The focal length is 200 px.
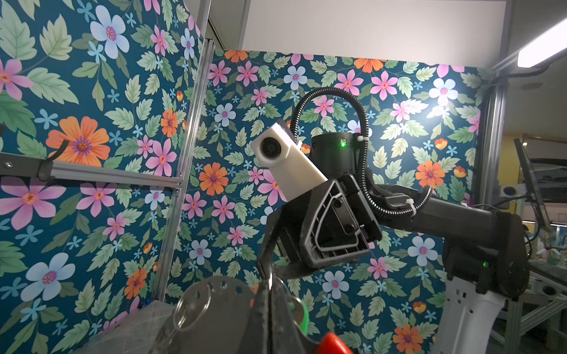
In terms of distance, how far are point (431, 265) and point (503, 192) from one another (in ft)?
0.958

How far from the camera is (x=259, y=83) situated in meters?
0.774

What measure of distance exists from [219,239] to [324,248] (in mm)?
680

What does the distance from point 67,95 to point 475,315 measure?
827mm

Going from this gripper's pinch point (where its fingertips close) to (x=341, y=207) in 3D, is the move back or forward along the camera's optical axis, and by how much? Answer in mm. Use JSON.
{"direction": "forward", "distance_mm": 78}

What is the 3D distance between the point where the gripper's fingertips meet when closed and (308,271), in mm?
86

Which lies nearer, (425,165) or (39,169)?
(39,169)

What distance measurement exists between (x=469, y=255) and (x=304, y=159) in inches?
14.98

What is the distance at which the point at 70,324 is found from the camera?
462 millimetres

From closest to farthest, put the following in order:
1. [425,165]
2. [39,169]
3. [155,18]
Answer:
[39,169], [155,18], [425,165]

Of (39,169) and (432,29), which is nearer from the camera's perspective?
(39,169)

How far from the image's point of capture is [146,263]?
2.222 feet

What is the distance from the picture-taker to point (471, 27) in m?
0.699

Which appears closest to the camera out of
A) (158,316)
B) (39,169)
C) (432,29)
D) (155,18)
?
(39,169)

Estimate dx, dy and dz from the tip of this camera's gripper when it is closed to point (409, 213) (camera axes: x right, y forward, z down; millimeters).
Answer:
(178, 161, -10)

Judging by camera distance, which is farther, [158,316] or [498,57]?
[498,57]

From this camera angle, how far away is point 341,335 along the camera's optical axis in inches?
26.31

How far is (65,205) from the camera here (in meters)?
0.419

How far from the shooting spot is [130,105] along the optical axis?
1.721 feet

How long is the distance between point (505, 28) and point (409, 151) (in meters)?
0.515

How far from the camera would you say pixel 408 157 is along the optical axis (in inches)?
26.60

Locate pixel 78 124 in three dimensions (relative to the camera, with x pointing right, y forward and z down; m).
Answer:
(-0.405, 0.414, -0.109)

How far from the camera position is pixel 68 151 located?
0.406 meters

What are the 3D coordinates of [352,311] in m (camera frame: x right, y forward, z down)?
(0.273, 0.669, 0.418)

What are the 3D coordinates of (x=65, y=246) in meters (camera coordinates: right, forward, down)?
(-0.451, 0.431, 0.138)

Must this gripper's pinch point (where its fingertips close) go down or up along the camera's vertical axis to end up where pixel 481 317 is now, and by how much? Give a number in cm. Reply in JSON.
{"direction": "down", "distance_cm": 16.0}

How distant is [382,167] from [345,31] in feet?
1.717
